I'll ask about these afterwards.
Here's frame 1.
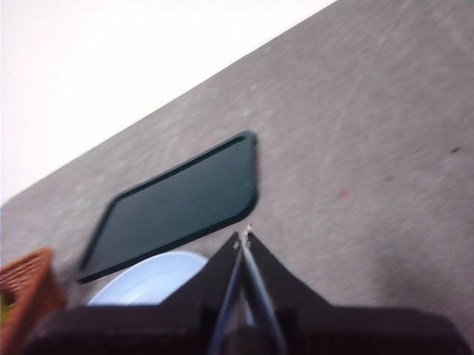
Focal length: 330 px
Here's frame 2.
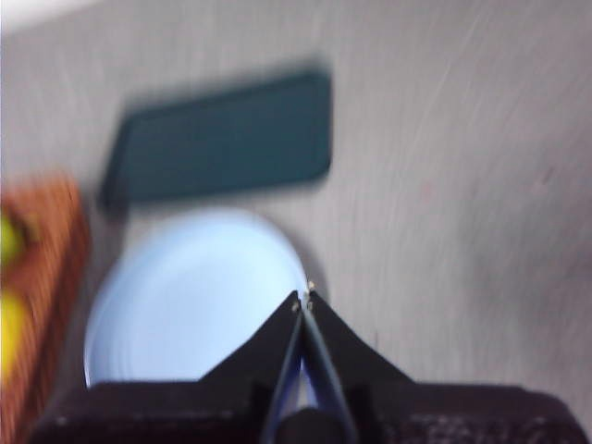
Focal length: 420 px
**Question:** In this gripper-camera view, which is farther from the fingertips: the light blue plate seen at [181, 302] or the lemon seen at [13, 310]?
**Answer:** the lemon

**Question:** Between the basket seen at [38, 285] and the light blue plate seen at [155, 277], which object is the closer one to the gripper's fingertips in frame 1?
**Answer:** the light blue plate

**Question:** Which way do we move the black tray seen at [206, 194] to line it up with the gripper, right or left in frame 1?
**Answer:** right

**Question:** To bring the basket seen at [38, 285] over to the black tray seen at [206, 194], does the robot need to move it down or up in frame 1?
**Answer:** up

